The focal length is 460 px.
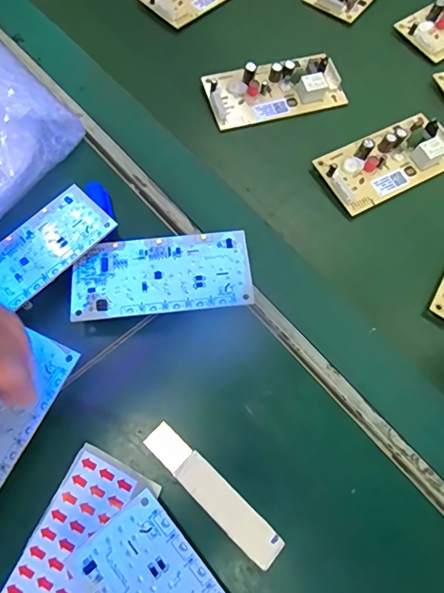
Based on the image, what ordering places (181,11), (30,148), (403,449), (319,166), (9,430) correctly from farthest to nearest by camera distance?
(181,11) → (319,166) → (30,148) → (403,449) → (9,430)

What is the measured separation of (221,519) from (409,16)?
45.8cm

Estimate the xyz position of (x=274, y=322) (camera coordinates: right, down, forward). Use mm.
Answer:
(35, 17, 310)

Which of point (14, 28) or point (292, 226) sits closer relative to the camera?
point (292, 226)

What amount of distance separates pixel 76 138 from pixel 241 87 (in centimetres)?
14.4

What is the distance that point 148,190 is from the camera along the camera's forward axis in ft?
1.12

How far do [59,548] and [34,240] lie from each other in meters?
0.18

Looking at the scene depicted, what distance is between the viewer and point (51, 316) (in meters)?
0.30

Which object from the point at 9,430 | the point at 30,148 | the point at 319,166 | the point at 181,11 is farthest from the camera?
the point at 181,11

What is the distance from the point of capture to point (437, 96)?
0.40 m

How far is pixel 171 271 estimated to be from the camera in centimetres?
30.1

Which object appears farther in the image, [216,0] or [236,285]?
[216,0]

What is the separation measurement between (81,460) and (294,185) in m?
0.24

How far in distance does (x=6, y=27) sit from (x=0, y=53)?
3.31 inches

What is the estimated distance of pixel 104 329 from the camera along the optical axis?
309 millimetres

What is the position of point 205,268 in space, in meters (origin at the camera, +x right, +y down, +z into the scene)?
(-0.011, -0.019, 0.301)

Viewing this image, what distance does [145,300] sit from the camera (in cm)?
29.1

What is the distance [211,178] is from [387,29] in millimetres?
245

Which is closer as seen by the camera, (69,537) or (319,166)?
(69,537)

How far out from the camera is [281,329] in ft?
1.01

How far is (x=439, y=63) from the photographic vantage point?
42.1cm

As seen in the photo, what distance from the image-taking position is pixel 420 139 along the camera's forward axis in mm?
360

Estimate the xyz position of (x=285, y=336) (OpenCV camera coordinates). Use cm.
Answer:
(4.2, 2.6, 30.7)
